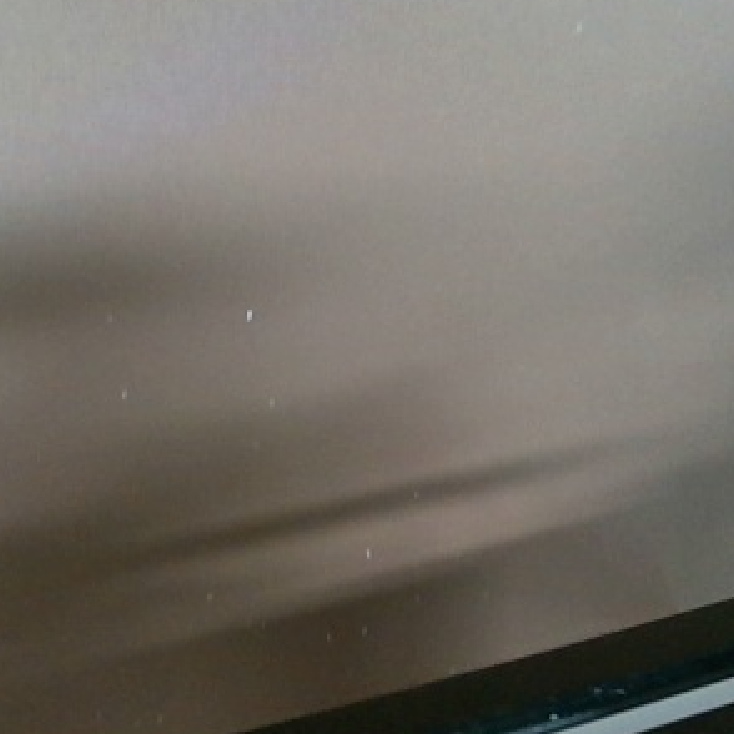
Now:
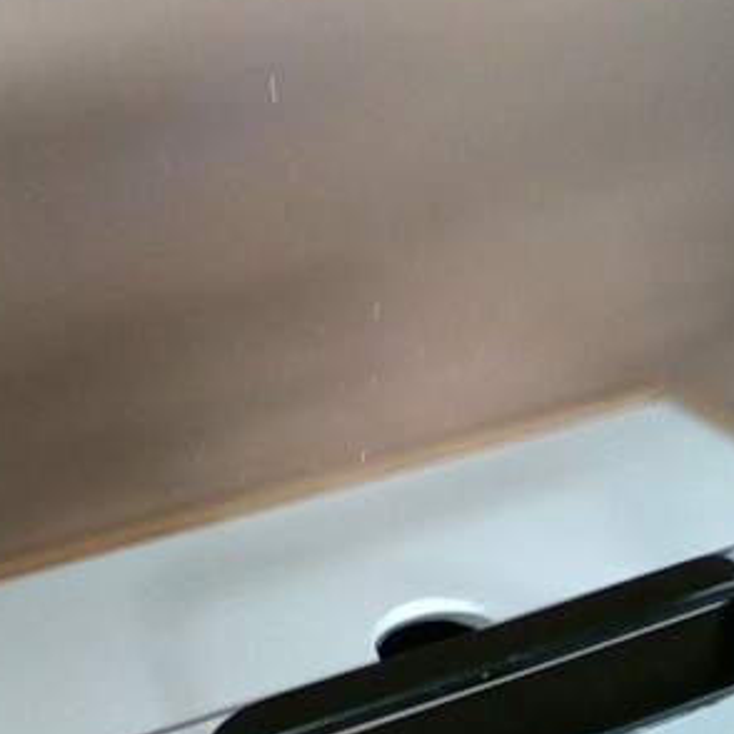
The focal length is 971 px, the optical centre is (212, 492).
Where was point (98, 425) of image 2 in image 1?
[42, 698]
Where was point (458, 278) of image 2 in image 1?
[457, 525]
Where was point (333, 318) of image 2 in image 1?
[317, 572]
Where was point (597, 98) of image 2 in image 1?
[606, 335]
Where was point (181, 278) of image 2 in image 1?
[141, 533]
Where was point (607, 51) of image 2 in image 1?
[615, 286]
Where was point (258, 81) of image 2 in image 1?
[232, 320]
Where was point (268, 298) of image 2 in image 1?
[242, 552]
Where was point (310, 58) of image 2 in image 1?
[291, 296]
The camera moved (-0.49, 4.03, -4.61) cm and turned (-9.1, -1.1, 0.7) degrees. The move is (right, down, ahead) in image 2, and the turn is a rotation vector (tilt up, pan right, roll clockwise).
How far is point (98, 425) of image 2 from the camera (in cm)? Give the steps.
In image 1: (42, 698)
Lens distortion: small
Corrected for the turn = (42, 698) rotated by (9.1, 1.1, -0.7) degrees = (66, 542)
Parallax in y = 542 − 425 = 117 px
Pixels from centre = 542 − 492 = 50 px
Depth = (focal length × move down − pixels from centre × move ahead) / parallax = (971 × 4.03 − 50 × (-4.61)) / 117 = (3913.13 − (-230.5)) / 117 = 4143.63 / 117 = 35.4 cm
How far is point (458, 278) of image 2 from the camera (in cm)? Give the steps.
In image 1: (457, 525)
Lens distortion: small
Corrected for the turn = (457, 525) rotated by (9.1, 1.1, -0.7) degrees = (478, 367)
Parallax in y = 367 − 278 = 89 px
Pixels from centre = 367 − 492 = -125 px
Depth = (focal length × move down − pixels from centre × move ahead) / parallax = (971 × 4.03 − (-125) × (-4.61)) / 89 = (3913.13 − 576.25) / 89 = 3336.88 / 89 = 37.5 cm
